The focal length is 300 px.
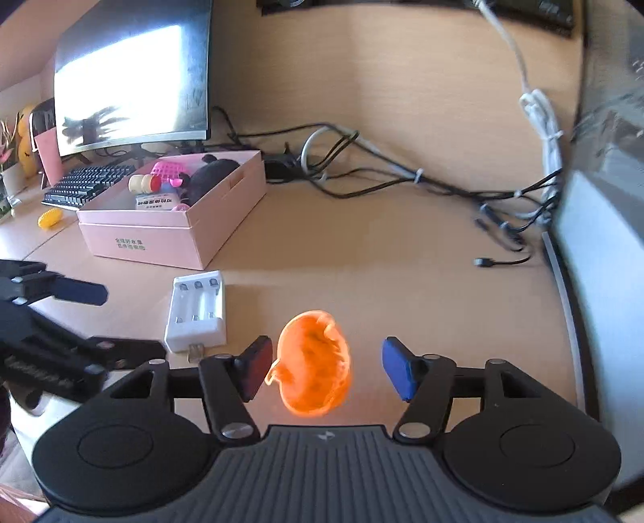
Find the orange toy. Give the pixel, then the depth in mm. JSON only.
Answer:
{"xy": [316, 364], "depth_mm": 129}

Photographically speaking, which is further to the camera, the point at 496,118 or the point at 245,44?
the point at 245,44

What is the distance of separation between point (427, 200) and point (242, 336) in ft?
1.076

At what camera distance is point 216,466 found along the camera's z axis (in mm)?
44

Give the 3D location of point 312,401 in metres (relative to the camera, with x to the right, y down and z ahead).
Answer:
(-0.007, 0.057, 0.126)

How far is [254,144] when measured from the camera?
51.6 centimetres

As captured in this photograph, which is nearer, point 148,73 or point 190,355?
point 190,355

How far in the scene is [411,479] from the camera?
43 mm

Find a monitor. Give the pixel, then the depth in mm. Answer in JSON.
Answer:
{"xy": [133, 77], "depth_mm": 396}

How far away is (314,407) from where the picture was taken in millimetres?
126

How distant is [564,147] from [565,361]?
0.287 metres

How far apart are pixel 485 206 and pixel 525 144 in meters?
0.114

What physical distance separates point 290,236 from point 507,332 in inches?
9.71

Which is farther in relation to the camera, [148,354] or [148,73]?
[148,73]

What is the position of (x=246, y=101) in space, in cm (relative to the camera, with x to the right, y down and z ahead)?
(-15.2, -32.3, 48.3)

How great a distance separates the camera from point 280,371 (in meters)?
0.129

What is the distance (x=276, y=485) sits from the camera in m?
0.042

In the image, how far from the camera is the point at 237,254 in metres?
0.311

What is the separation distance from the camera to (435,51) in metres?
0.315
